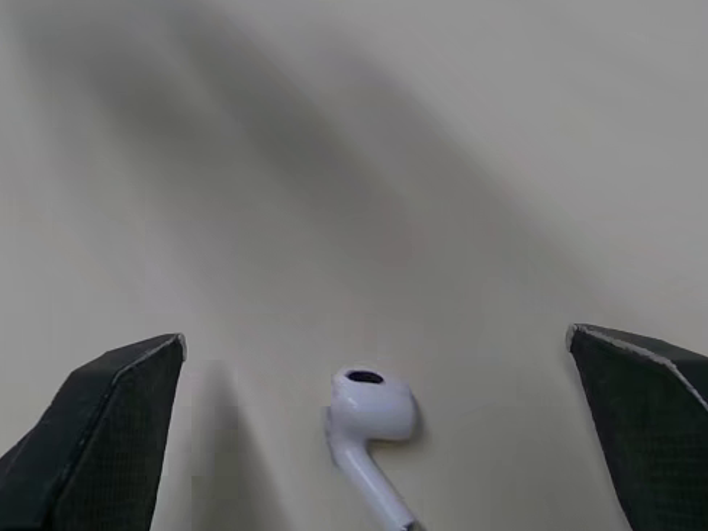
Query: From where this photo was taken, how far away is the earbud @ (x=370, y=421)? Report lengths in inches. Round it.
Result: The earbud @ (x=370, y=421) sits 4 in from the camera.
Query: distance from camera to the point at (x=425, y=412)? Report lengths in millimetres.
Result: The depth of the point at (x=425, y=412) is 104 mm.
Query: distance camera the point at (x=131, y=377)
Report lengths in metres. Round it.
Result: The point at (x=131, y=377) is at a depth of 0.08 m.
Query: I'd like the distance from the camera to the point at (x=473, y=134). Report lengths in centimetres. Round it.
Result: The point at (x=473, y=134) lies at roughly 16 cm from the camera.
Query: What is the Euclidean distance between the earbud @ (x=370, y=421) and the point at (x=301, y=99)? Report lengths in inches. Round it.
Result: Measured in 3D, the distance from the earbud @ (x=370, y=421) to the point at (x=301, y=99) is 4 in.
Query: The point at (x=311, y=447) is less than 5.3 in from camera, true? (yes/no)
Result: yes
